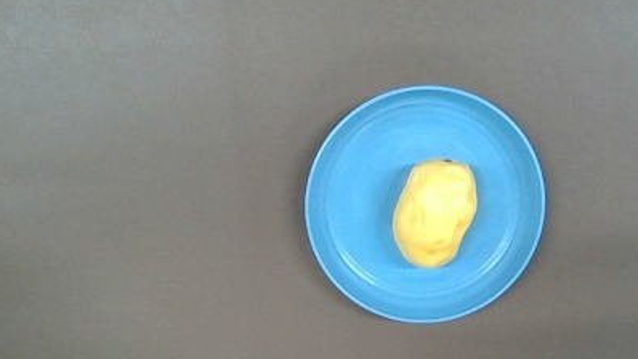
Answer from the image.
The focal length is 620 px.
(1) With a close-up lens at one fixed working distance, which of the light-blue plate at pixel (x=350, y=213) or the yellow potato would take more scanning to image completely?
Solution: the light-blue plate
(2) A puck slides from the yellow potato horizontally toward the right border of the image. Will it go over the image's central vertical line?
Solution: no
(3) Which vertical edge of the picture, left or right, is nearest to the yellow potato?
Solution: right
